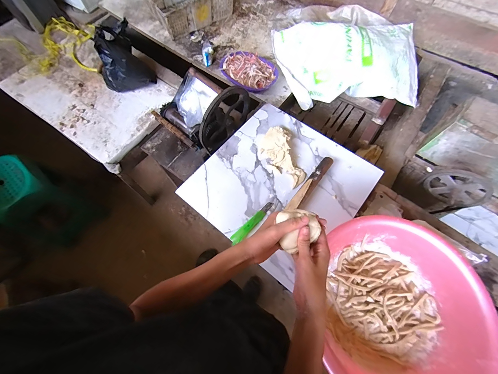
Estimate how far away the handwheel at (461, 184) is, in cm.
88.6
